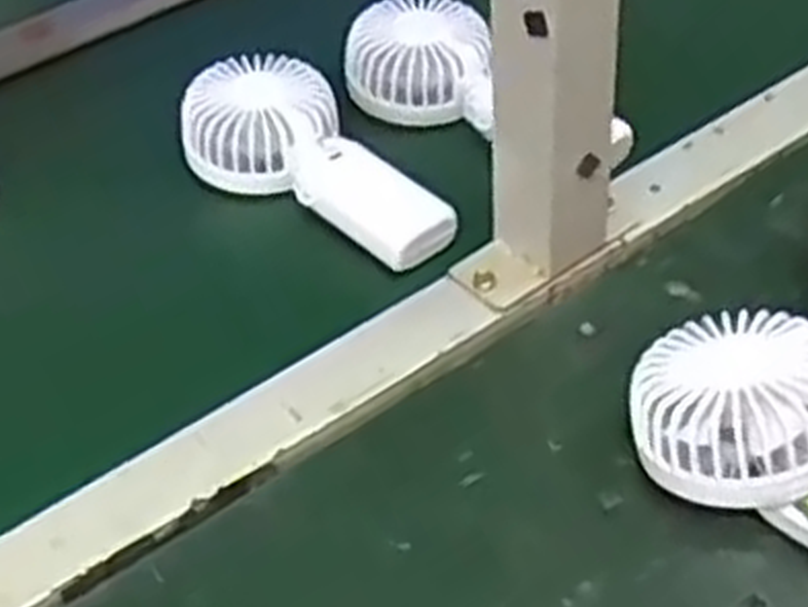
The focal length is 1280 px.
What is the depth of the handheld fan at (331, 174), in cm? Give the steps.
Opposite edges: (183, 92), (458, 220)
True span ≈ 16.3 cm
Apparent span = √((458 - 183)² + (220 - 92)²) = 303 px
Depth = focal length · true span / apparent span = 1280 · 16.3 / 303 = 68.9 cm
